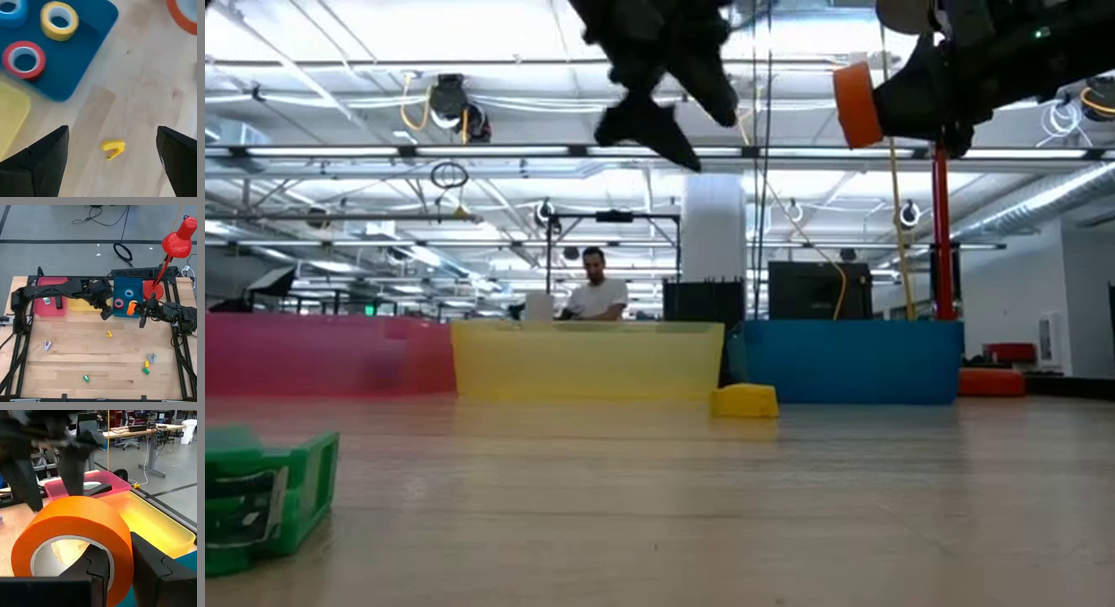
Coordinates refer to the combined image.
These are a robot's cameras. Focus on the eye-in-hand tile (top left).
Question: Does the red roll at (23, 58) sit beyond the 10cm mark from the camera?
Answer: Yes

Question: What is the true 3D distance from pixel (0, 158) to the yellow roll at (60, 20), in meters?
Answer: ~0.251m

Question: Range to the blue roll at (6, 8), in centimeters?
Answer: ~30.2cm

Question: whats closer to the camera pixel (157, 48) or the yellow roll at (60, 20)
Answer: The yellow roll at (60, 20)

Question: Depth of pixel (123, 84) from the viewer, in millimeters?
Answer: ~342mm

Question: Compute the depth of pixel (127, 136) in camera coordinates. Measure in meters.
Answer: ~0.324m

